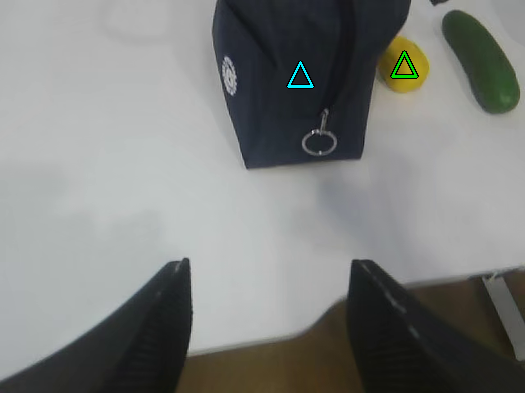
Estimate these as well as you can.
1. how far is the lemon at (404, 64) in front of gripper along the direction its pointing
334 millimetres.
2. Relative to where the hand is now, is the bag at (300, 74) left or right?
Right.
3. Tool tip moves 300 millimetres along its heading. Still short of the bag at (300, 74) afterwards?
No.
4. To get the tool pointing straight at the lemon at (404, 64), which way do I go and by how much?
141 millimetres to the right / 40 millimetres up.
